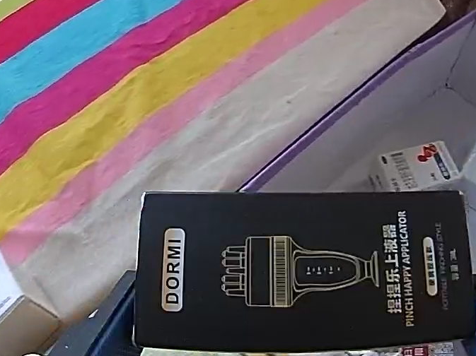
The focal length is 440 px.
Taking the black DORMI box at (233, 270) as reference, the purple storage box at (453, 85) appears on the right side in the photo.
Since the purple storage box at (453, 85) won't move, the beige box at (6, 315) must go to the right in the image to meet it.
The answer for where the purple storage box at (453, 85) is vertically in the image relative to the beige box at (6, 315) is up.
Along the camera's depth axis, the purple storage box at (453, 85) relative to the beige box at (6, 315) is farther.
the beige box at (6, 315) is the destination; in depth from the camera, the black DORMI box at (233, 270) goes farther
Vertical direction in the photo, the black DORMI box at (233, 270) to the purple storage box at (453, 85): up.
